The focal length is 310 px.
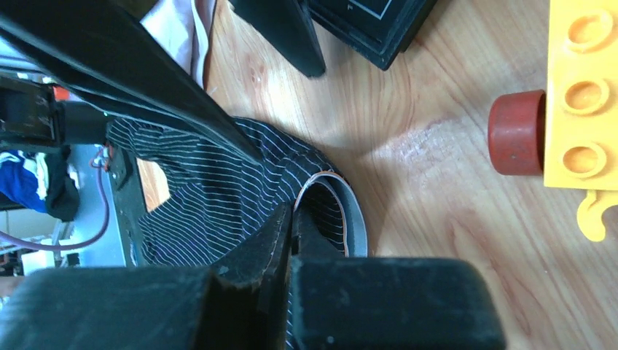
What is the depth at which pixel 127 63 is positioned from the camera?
3.43 inches

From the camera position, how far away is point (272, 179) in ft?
0.612

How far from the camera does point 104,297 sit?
32mm

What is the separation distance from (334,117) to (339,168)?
0.029 meters

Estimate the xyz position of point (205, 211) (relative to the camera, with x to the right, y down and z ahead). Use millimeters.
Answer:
(-81, 31, 254)

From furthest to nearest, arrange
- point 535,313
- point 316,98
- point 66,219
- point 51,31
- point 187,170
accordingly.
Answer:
point 66,219
point 187,170
point 316,98
point 535,313
point 51,31

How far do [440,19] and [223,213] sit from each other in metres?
0.188

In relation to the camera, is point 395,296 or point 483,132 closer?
point 395,296

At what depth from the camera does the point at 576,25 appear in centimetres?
7.9

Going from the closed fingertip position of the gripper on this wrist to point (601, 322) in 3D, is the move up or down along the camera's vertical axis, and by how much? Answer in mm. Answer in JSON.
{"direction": "down", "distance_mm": 30}

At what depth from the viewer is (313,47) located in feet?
0.478

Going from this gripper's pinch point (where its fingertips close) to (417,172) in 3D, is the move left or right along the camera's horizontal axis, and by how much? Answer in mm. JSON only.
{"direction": "right", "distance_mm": 57}

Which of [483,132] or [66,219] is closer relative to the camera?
[483,132]

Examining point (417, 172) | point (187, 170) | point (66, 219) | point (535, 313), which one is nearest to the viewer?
point (535, 313)

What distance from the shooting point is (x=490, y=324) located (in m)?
0.030

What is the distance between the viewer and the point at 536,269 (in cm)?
11.2

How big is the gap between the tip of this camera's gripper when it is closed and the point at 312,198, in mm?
12

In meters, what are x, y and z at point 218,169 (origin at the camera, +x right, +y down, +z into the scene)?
(-0.065, -0.003, 0.234)

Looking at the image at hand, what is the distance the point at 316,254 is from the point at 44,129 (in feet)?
1.508

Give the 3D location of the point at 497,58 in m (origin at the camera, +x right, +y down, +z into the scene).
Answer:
(0.072, -0.043, 0.116)

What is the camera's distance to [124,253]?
1.542 feet

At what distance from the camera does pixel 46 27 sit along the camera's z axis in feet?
0.224

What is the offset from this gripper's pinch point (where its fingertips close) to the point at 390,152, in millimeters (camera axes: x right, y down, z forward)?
(47, -28, 2)

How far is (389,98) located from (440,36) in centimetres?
3.3

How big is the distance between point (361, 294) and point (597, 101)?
0.285 feet

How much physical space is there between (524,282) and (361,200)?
0.077 meters

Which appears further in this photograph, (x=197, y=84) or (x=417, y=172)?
(x=417, y=172)
